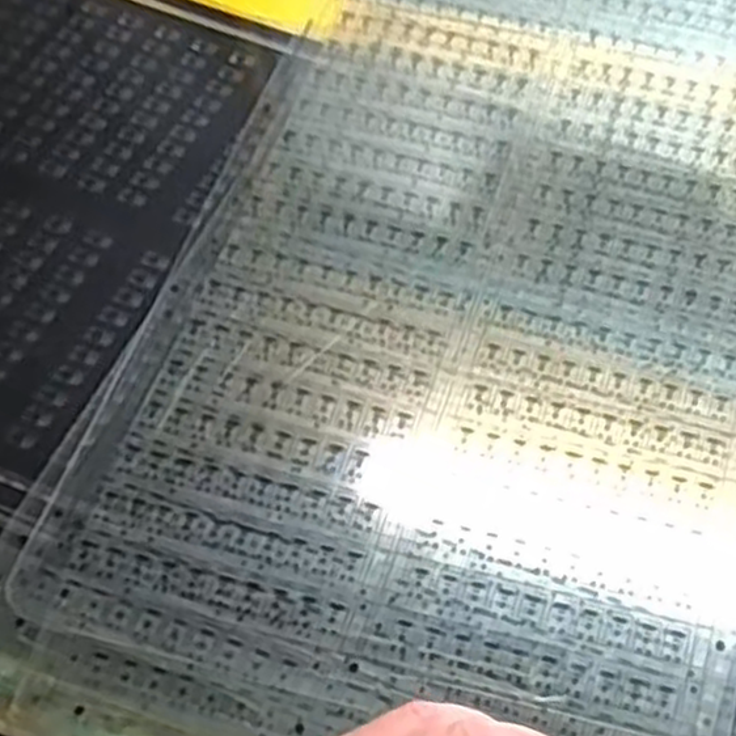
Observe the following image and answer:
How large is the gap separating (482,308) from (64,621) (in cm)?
18.6

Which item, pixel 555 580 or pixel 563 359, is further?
pixel 563 359

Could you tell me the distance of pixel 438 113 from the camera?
430mm

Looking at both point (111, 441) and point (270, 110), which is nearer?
point (111, 441)

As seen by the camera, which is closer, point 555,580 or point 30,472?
point 555,580

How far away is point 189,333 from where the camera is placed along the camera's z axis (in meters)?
0.38

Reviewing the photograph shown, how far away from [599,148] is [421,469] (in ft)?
0.56

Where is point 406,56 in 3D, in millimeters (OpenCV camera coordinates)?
(21, -136, 451)

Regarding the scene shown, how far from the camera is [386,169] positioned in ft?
1.36

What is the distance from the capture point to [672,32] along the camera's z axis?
17.53 inches

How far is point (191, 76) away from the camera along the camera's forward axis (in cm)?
46.0

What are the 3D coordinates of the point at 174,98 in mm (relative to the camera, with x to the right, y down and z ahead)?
(-79, -113, 453)

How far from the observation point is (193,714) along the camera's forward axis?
0.977 ft

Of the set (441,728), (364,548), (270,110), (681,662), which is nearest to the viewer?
(441,728)

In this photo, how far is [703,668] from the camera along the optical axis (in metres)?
0.28

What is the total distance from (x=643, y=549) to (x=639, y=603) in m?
0.02

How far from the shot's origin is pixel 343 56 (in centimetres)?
45.5

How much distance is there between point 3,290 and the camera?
0.41 meters

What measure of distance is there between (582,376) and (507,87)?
0.506 ft

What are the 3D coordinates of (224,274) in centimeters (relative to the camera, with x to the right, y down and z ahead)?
(-5.3, -3.4, 39.2)

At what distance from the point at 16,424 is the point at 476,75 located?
244mm

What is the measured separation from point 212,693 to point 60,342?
0.16m

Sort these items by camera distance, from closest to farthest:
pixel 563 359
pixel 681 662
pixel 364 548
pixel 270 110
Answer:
pixel 681 662
pixel 364 548
pixel 563 359
pixel 270 110
